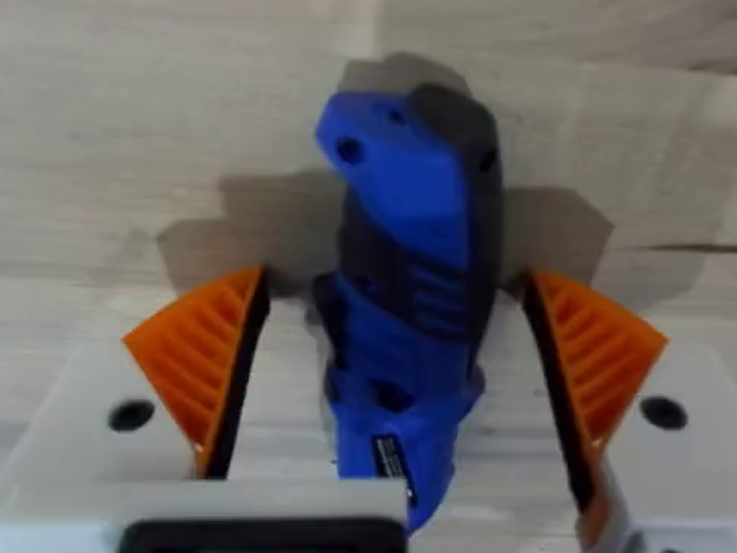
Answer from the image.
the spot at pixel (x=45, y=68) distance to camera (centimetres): 15
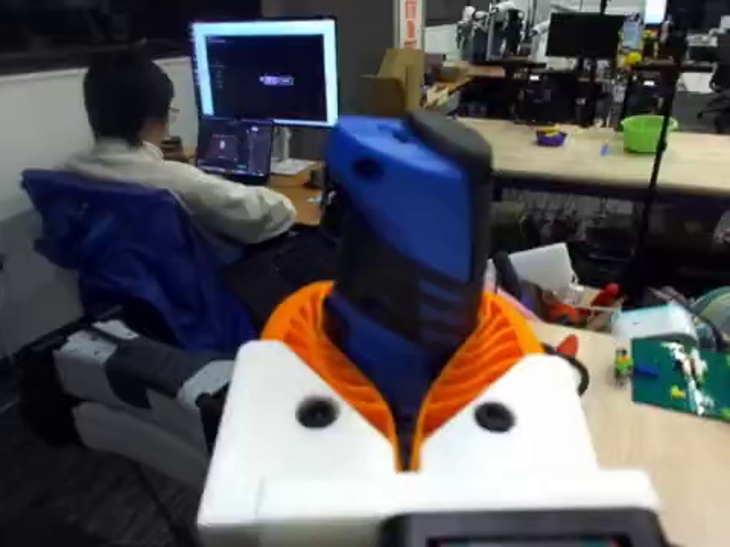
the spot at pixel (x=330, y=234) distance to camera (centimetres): 121
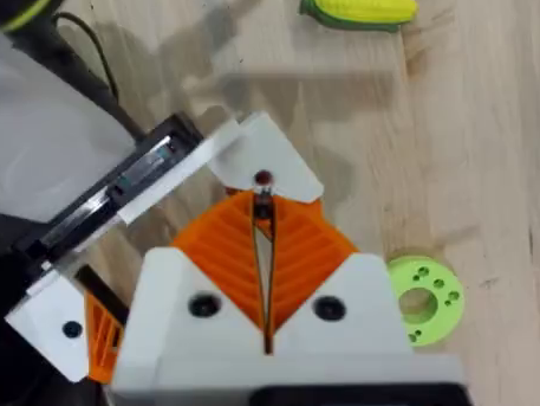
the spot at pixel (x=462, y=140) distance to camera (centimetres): 39
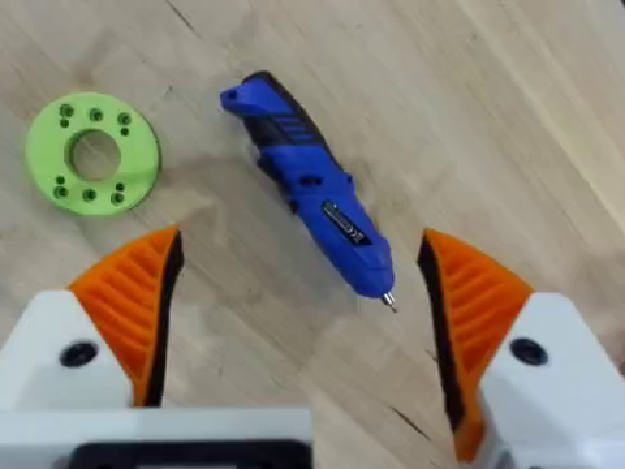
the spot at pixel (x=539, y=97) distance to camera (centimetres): 47
